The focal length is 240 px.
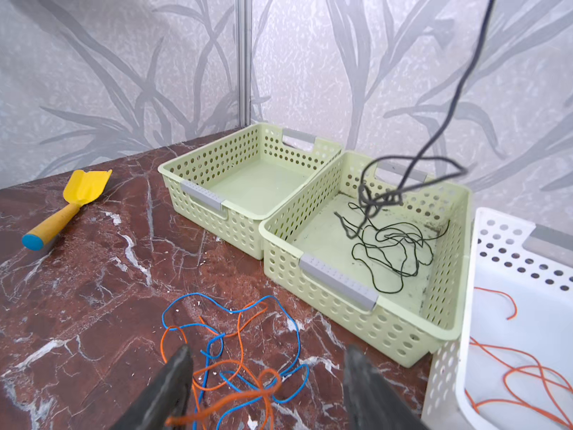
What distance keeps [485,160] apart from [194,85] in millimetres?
690

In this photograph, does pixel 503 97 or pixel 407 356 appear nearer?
pixel 407 356

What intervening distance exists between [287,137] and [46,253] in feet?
1.581

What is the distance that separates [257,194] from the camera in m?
0.481

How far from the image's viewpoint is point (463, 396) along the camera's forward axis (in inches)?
6.88

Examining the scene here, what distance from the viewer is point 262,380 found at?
0.785ft

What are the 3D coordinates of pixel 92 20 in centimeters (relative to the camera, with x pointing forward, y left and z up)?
(46.0, 39.6, 36.9)

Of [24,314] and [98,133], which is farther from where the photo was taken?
[98,133]

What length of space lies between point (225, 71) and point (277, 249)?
63.3 cm

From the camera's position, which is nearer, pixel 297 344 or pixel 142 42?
pixel 297 344

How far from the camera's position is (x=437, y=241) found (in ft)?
1.404

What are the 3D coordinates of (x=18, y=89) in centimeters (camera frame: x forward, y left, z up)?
(42.2, 51.8, 22.6)

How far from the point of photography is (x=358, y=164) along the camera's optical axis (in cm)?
47.8

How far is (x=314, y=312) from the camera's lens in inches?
11.95

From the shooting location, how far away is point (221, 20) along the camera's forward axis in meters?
0.641

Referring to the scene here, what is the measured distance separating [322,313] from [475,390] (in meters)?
0.160

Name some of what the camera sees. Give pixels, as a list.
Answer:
- blurred orange strand (237, 396)

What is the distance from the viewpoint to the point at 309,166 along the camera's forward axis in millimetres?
549
